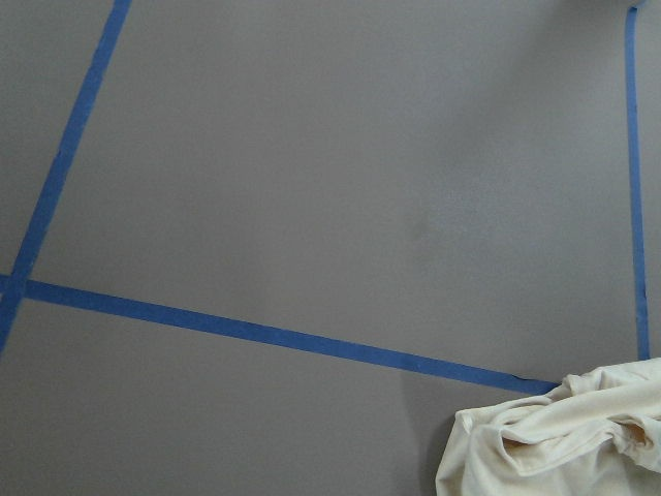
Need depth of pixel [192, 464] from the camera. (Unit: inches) It's 9.9 in away.
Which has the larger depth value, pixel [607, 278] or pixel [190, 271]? Pixel [607, 278] is the farther one.
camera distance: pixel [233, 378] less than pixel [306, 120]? Yes
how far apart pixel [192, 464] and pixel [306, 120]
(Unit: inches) Roughly 8.6 in.
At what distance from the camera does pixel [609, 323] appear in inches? That's 13.2 in.
